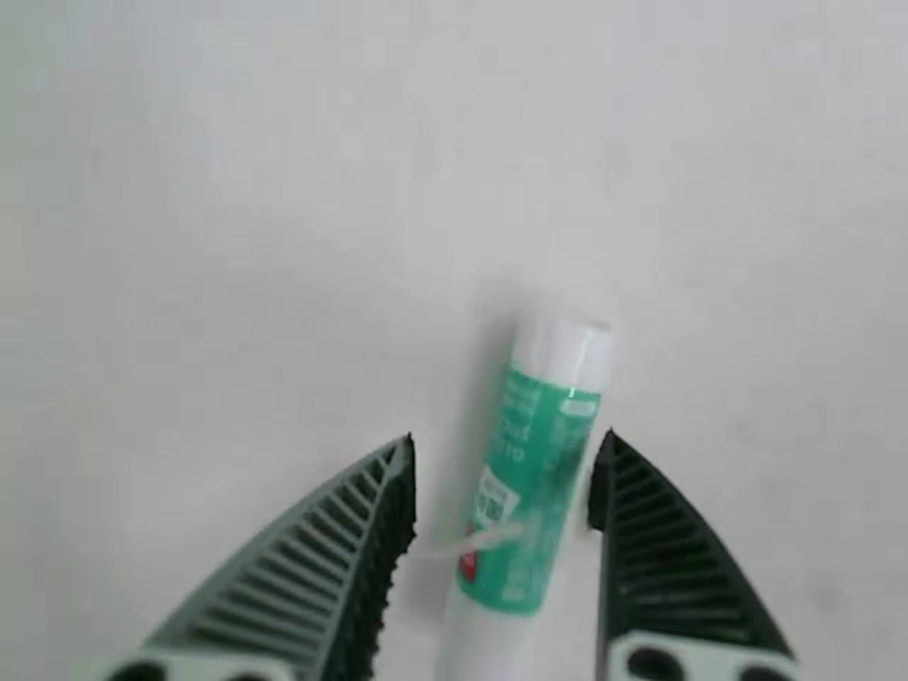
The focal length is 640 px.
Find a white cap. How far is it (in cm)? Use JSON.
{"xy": [562, 351], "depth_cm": 13.2}
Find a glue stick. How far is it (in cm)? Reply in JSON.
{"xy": [556, 379], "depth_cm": 13.1}
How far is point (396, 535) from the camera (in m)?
0.114
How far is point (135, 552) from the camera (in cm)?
15.7
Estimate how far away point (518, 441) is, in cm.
13.3
